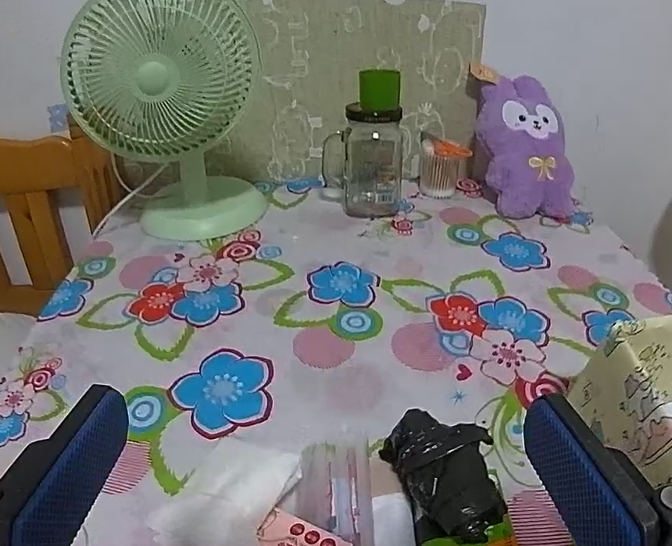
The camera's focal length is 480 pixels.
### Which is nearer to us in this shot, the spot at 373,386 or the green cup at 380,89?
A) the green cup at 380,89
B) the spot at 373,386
B

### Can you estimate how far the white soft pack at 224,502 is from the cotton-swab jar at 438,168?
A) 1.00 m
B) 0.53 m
B

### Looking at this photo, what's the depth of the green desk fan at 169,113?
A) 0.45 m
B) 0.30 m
A

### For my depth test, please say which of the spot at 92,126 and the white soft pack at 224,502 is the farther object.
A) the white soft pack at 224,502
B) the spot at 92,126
B

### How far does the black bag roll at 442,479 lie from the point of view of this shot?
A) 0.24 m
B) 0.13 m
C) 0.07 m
A

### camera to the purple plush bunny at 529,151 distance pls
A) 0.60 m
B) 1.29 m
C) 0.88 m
A

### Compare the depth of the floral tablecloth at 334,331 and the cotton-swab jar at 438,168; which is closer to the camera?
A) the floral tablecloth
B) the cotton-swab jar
A

